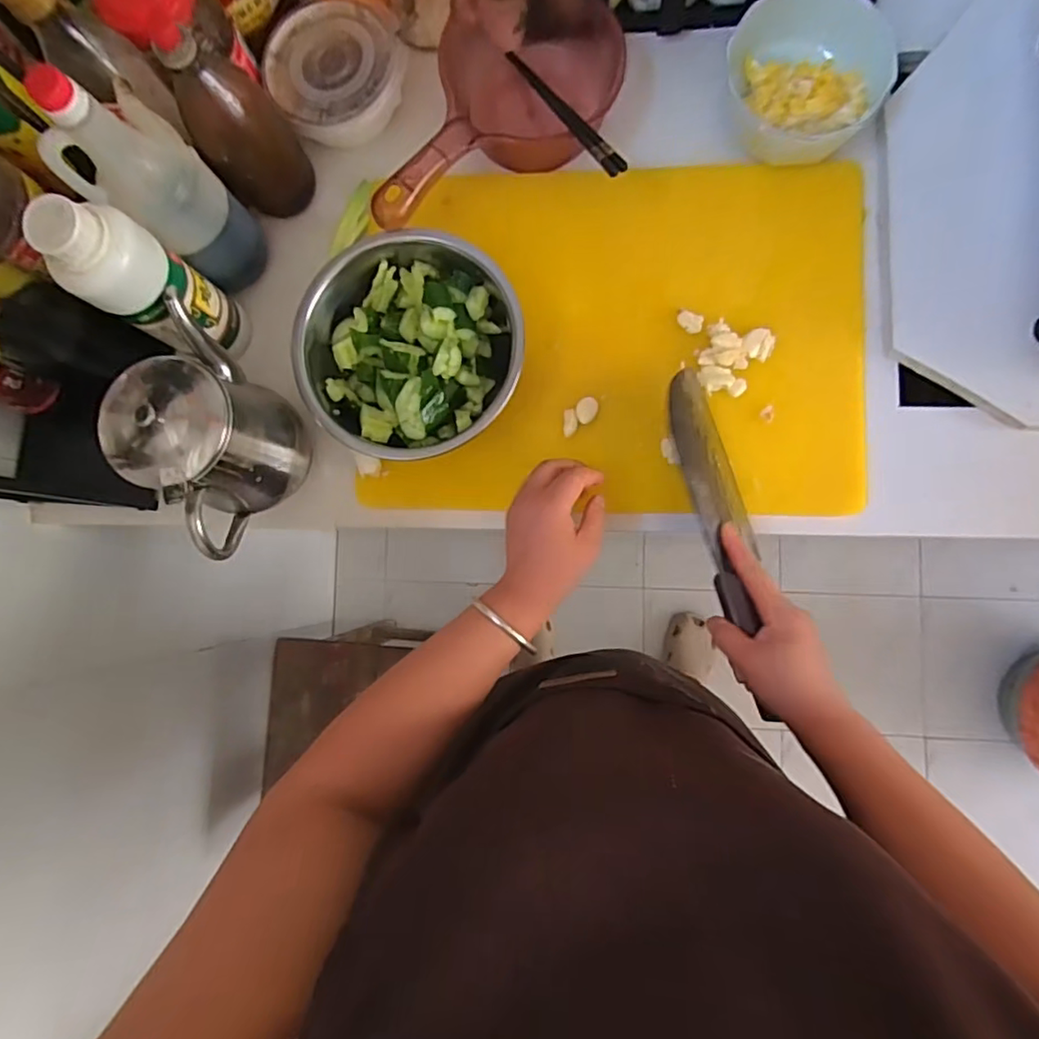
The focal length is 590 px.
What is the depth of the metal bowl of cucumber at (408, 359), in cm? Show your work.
Opposite edges: (292, 343), (525, 343)
True size ~ 21.1 cm
Size in pixels = 525 - 292 = 233 px
Depth = focal length * true size / size in pixels = 590 * 21.1 / 233 = 53.4 cm
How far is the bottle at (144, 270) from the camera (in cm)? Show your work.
Opposite edges: (23, 214), (249, 340)
True size ~ 22.3 cm
Size in pixels = sqrt((249 - 23)**2 + (340 - 214)**2) = 259 px
Depth = focal length * true size / size in pixels = 590 * 22.3 / 259 = 50.8 cm
